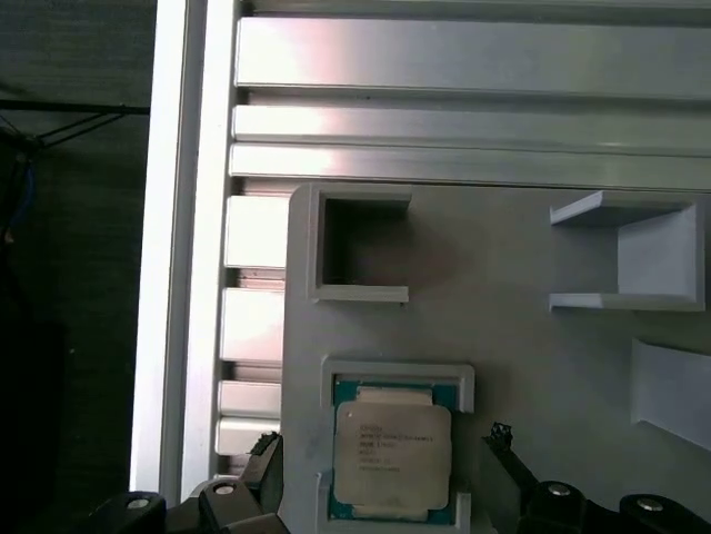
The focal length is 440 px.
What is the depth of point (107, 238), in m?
1.051
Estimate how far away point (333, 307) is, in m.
0.181
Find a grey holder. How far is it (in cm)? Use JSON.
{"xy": [658, 233], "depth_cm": 15.3}
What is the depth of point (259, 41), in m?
0.193
